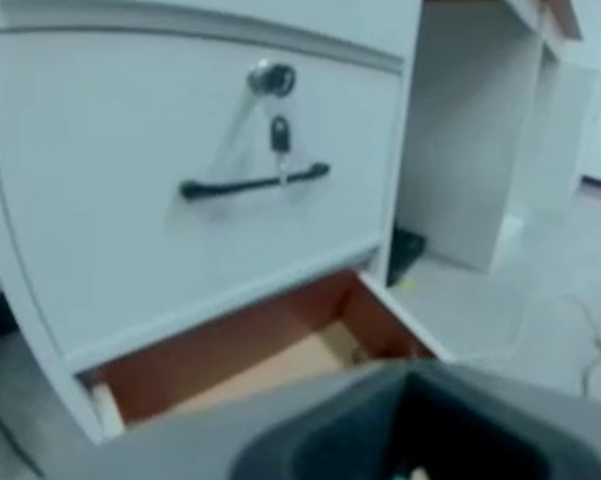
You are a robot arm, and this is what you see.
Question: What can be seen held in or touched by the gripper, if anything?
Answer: The gripper is not clearly seen holding anything, though a small pale bit shows in its dark opening at the bottom edge.

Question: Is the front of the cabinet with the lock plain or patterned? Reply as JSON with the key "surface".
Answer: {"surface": "plain"}

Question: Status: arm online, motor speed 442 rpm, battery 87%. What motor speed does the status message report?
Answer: 442 rpm

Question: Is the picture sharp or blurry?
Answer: Somewhat blurry

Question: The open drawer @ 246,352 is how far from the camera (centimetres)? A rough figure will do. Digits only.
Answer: 34

